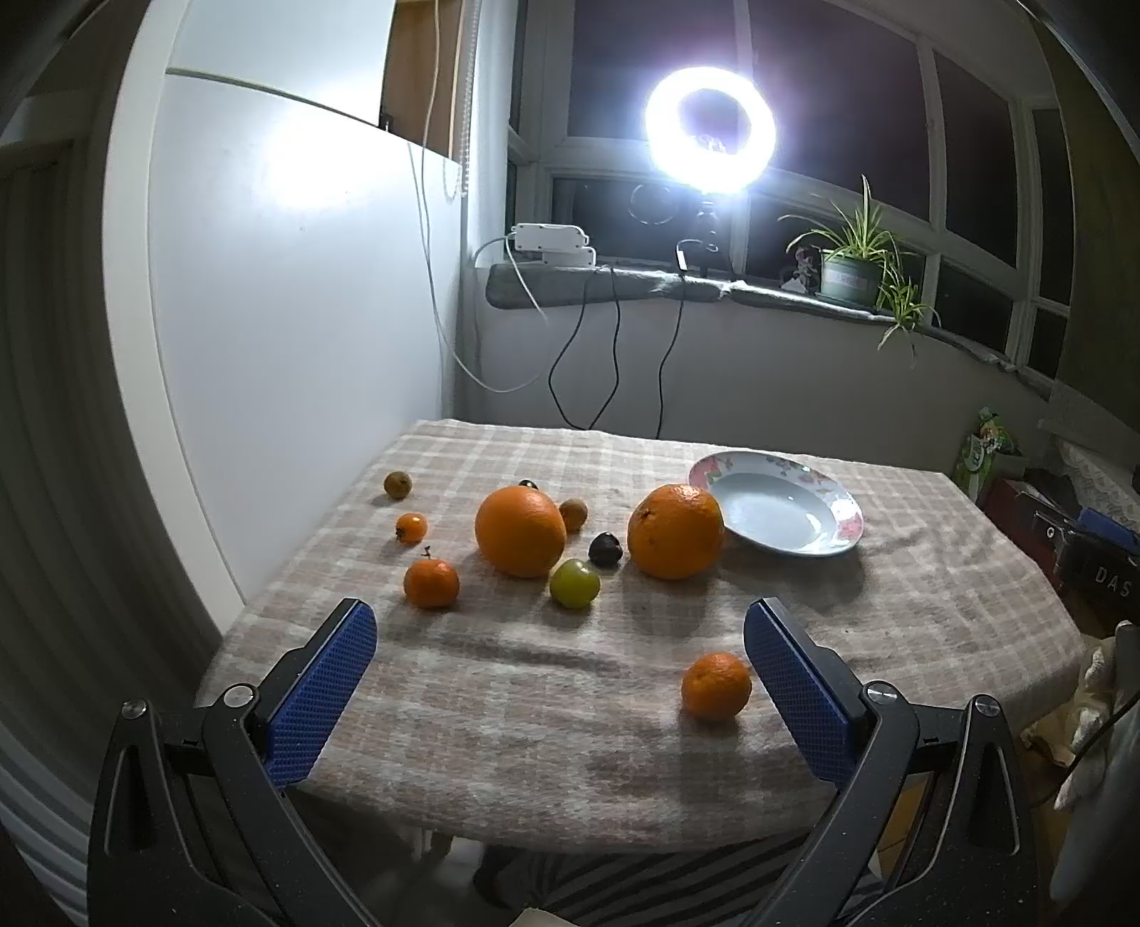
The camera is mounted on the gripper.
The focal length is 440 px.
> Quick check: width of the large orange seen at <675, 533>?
6.9 centimetres
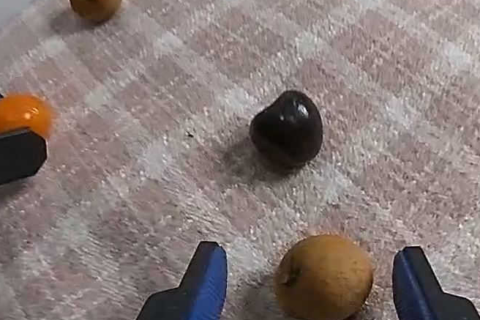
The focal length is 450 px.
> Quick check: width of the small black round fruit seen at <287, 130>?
2.3 centimetres
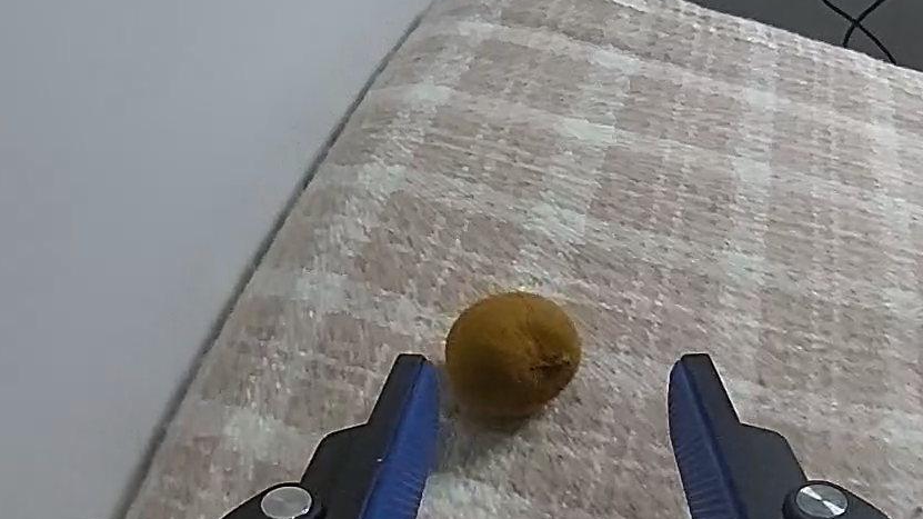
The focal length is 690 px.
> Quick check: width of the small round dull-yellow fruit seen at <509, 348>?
2.7 centimetres
